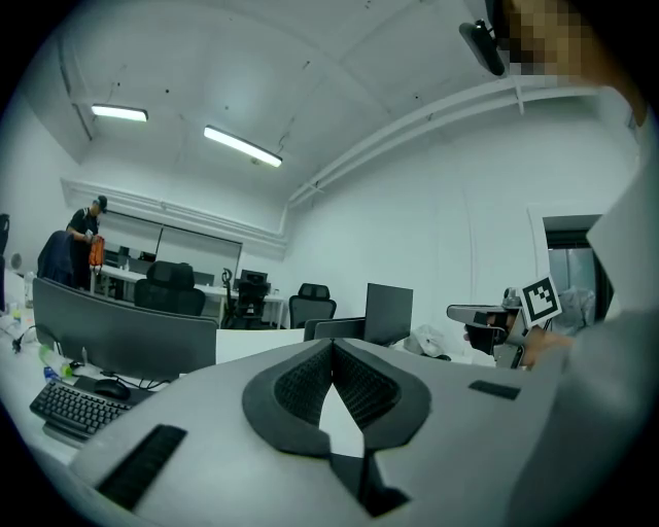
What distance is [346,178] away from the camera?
2.475m

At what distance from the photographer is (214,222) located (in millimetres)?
2609

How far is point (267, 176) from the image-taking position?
118.07 inches

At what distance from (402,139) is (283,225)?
2524 mm

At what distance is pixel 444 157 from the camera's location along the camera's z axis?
122.3cm

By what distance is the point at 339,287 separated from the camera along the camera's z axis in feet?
6.865

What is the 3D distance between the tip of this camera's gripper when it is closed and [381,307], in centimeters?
76.3

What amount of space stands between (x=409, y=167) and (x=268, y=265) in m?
3.254

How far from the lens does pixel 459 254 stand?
1060 mm

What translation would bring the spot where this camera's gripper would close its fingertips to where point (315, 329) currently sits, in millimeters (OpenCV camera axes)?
(-71, 246, 548)

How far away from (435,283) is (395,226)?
2.386 ft

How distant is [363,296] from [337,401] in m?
1.342

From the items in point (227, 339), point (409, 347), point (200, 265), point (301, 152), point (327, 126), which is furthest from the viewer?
point (200, 265)

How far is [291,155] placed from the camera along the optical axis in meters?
2.403

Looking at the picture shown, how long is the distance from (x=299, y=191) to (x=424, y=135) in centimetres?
224.3

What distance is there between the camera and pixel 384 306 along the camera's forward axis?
81.8cm

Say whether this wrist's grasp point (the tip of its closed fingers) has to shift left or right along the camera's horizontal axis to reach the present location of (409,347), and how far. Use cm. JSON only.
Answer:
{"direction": "right", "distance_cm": 58.2}

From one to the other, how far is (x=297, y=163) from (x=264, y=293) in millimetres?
2437

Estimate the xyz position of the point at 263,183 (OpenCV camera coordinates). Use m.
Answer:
(-1.535, -1.826, 3.186)

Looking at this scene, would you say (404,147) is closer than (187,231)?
Yes

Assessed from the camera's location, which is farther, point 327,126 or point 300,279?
point 300,279

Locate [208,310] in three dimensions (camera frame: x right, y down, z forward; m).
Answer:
(-2.433, 0.954, 2.581)

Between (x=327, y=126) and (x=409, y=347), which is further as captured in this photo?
(x=327, y=126)

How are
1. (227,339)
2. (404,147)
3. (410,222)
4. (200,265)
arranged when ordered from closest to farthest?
(227,339), (410,222), (404,147), (200,265)

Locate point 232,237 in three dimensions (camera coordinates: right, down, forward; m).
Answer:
(-2.125, -0.560, 3.036)

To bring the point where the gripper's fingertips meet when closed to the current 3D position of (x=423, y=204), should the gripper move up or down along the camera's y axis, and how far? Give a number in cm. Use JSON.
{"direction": "up", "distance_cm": 64.7}

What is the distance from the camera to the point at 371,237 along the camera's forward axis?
6.039ft
